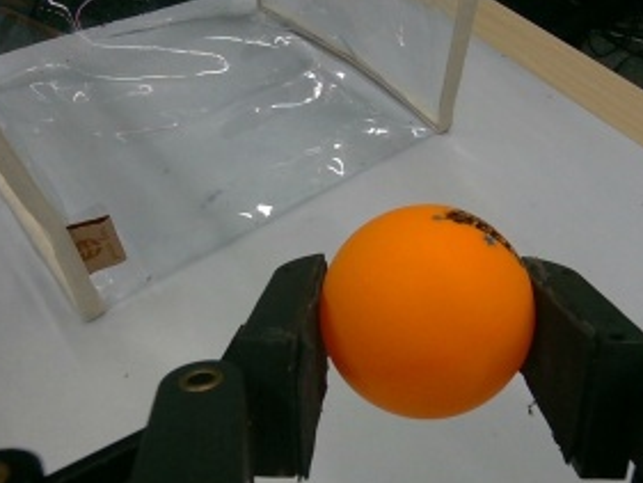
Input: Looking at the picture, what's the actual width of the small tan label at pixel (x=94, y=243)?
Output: 1.7 cm
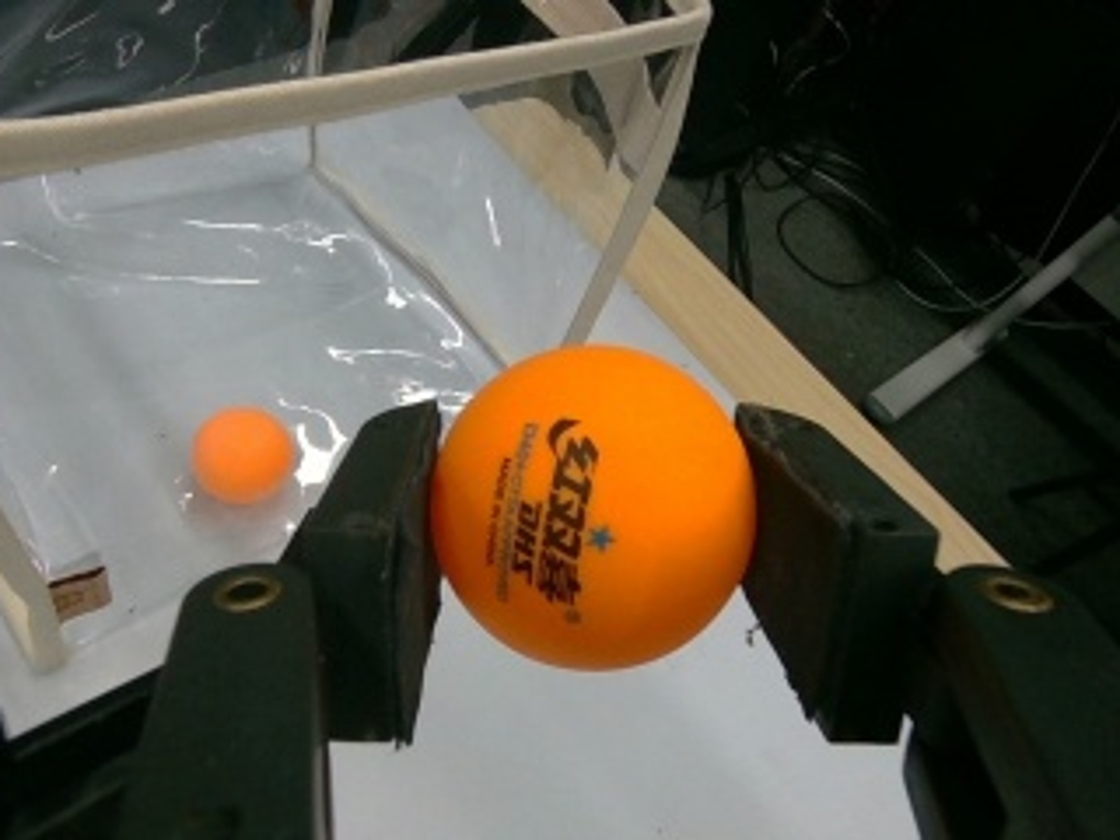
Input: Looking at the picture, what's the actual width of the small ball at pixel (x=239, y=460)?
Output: 4.0 cm
